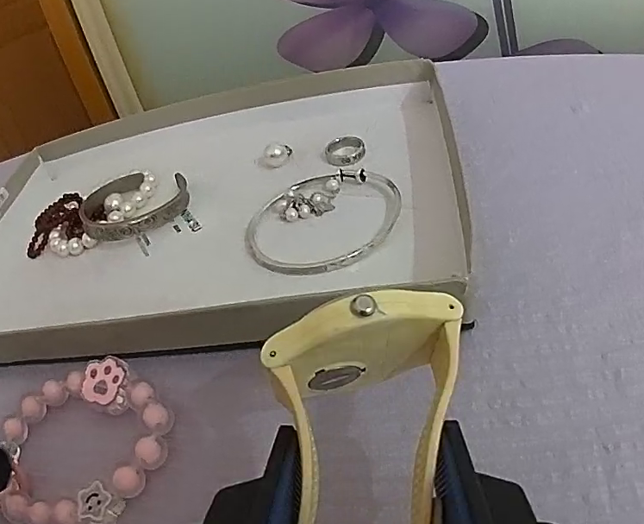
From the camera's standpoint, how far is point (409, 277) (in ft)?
0.75

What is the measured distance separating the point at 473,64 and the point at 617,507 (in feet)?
1.06

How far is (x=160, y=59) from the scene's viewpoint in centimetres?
76.8

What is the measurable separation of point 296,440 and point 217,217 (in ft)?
0.65

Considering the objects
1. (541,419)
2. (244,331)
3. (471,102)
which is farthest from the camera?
(471,102)

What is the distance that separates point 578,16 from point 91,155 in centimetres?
66.0

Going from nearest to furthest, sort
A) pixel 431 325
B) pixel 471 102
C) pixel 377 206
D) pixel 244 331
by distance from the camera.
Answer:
pixel 431 325 → pixel 244 331 → pixel 377 206 → pixel 471 102

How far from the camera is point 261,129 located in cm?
34.3

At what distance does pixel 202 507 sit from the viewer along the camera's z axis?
0.549 feet

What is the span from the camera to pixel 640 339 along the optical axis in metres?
0.17

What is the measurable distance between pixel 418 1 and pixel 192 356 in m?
0.63

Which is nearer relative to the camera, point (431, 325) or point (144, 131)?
point (431, 325)

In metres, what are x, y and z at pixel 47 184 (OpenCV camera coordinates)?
(-0.210, -0.062, 0.365)

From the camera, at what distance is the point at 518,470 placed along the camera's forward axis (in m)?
0.15

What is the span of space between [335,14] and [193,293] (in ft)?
1.91

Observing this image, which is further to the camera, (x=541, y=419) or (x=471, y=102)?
(x=471, y=102)

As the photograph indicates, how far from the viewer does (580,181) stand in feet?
0.80

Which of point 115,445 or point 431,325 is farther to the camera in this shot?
point 115,445

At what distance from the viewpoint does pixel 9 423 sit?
7.93 inches

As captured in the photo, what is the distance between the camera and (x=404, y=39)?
0.71m

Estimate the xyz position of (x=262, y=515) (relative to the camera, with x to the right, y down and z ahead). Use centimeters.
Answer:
(-1.1, 4.3, 8.3)

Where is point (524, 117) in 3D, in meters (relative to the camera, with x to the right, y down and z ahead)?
(0.121, -0.089, 0.298)

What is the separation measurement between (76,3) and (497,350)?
0.81 m
